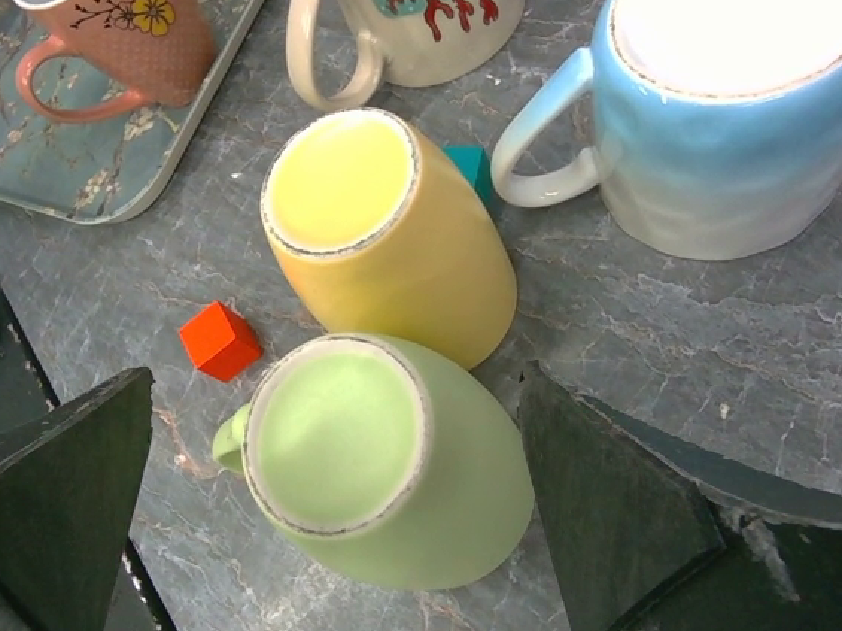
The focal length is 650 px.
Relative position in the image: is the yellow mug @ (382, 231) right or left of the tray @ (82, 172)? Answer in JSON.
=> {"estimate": "right"}
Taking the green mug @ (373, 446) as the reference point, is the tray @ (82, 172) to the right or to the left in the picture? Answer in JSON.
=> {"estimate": "left"}
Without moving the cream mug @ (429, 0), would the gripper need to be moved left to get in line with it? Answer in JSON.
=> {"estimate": false}
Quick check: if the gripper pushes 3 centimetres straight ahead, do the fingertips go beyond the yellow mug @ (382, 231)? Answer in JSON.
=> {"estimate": false}
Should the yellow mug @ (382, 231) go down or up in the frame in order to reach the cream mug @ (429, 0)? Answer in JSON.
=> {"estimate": "up"}
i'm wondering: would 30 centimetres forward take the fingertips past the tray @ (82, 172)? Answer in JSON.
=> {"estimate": true}
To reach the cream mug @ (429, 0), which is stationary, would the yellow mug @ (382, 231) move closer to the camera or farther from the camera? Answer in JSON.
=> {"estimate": "farther"}
